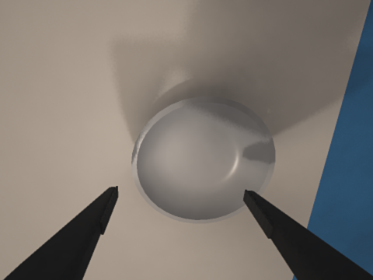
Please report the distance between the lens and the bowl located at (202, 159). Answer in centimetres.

Around 12 cm.

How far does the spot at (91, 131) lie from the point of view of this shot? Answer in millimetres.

Depth: 112 mm.

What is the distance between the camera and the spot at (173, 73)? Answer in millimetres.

It's about 105 mm away.

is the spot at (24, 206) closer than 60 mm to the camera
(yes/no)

no

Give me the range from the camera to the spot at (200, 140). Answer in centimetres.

It's about 12 cm away.

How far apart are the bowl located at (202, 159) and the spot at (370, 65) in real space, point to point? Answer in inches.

Around 4 in.

